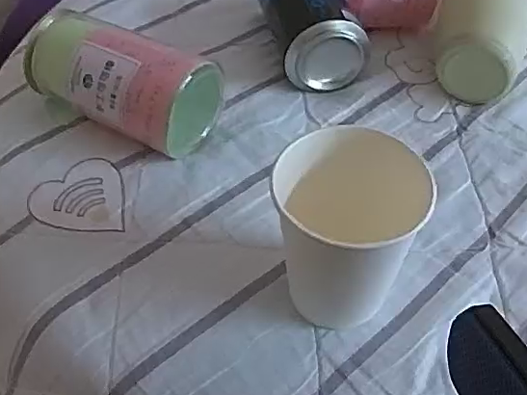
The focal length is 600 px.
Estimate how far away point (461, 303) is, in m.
0.28
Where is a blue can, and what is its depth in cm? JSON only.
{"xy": [309, 22], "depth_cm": 39.3}
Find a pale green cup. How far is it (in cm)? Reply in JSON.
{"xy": [478, 27], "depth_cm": 36.9}
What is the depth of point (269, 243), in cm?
33.1
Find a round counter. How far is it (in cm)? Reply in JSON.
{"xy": [174, 355], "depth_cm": 28.8}
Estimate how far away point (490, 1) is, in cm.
38.1
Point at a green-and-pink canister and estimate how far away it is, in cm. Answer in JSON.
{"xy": [128, 83], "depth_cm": 36.2}
